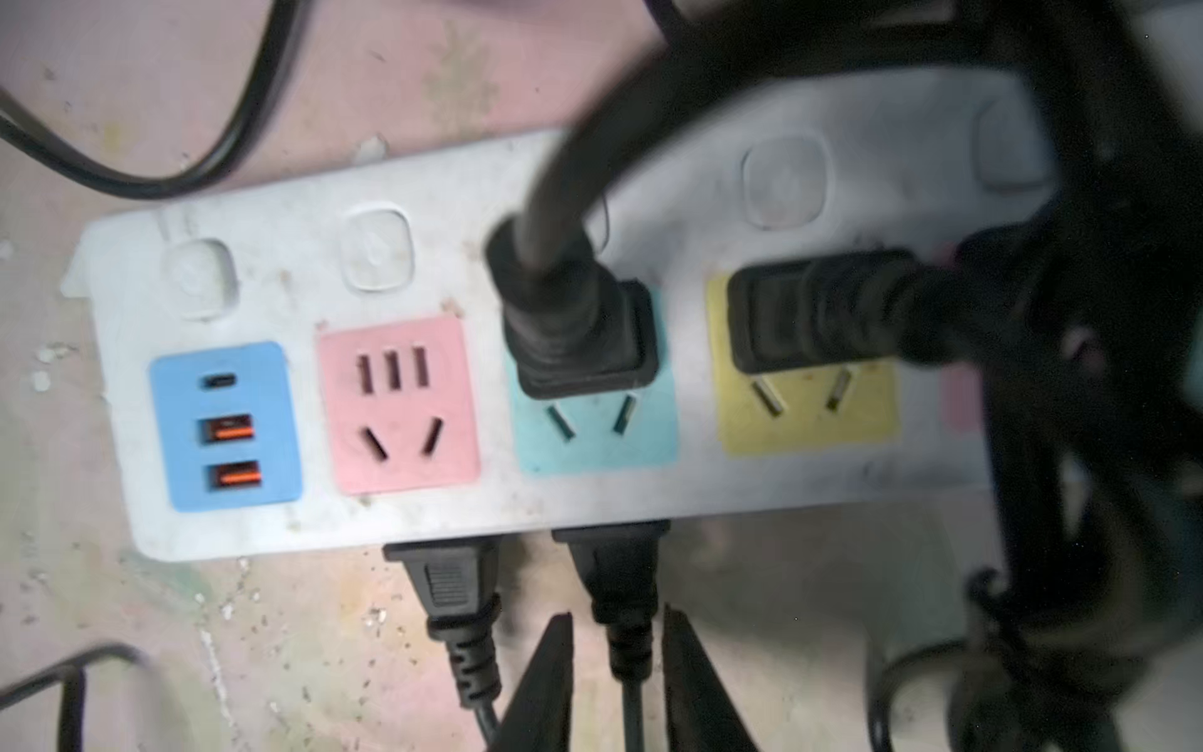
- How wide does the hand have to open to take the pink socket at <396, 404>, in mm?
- About 34 mm across.
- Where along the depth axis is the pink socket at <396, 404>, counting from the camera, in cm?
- Its depth is about 9.1 cm.
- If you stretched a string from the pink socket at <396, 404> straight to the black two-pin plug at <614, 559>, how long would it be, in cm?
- It comes to 5.8 cm.
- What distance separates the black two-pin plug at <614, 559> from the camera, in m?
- About 0.098 m.
